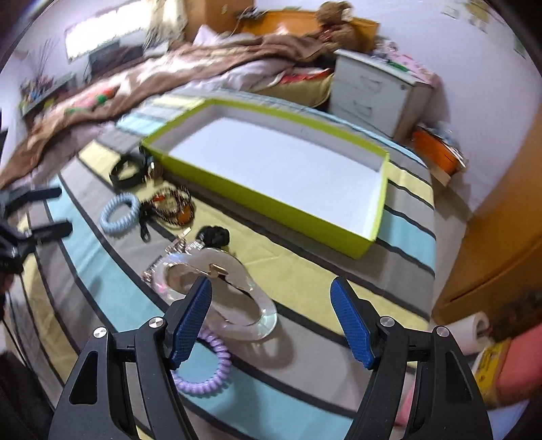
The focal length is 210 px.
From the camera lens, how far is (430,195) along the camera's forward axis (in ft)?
0.754

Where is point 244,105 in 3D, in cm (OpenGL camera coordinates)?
(-3.7, 18.2, -27.2)

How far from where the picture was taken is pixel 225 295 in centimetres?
15.2

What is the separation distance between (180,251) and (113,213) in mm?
108

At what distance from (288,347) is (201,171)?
6.53 inches

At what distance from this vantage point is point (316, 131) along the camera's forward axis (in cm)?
25.2

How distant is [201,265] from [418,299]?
0.190 m

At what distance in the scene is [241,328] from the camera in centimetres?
10.6

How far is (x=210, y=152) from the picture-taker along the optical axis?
0.798 ft

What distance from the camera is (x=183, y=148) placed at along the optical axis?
9.75 inches

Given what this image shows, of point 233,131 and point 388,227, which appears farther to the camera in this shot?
point 233,131

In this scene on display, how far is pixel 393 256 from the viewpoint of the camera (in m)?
0.176

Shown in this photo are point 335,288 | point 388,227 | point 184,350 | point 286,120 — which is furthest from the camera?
point 286,120

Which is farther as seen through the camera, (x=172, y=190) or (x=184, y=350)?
(x=172, y=190)

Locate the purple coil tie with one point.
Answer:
(206,368)

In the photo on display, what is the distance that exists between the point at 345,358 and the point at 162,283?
0.142 meters

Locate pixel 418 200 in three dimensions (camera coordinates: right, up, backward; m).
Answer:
(0.196, 0.036, -0.222)

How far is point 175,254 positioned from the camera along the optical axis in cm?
13.7
